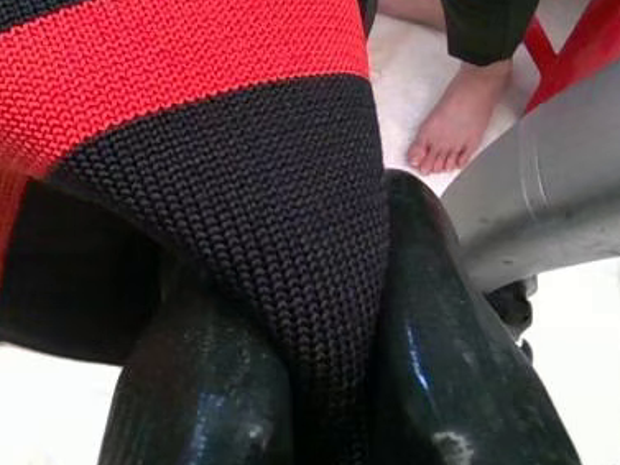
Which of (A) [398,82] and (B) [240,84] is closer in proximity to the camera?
(B) [240,84]

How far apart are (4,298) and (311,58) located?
61mm

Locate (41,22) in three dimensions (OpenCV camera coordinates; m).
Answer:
(-0.026, -0.020, 0.061)

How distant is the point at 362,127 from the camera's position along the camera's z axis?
0.238 ft

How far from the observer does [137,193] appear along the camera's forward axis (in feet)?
0.20

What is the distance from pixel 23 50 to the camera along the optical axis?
6.1 centimetres

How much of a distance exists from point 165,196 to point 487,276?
41.2 centimetres

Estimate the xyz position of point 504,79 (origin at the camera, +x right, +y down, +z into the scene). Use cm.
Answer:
(27.4, -21.7, 95.8)

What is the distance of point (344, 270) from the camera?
2.52 inches

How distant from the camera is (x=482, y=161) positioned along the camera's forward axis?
0.41m

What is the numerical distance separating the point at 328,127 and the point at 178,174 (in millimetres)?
16

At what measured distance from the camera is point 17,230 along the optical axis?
83 millimetres

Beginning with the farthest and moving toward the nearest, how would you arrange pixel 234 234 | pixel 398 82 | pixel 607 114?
pixel 398 82
pixel 607 114
pixel 234 234

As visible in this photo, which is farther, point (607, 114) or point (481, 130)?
point (481, 130)

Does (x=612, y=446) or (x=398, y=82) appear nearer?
(x=612, y=446)

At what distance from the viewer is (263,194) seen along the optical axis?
0.203 feet

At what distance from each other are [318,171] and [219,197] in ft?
0.03

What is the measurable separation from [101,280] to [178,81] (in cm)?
4.3

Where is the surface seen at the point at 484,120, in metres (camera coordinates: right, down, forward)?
(0.247, -0.160, 0.966)

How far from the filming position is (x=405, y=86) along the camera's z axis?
1064mm

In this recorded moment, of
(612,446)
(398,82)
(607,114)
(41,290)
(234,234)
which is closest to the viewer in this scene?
(234,234)

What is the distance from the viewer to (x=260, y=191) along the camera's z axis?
0.203 ft
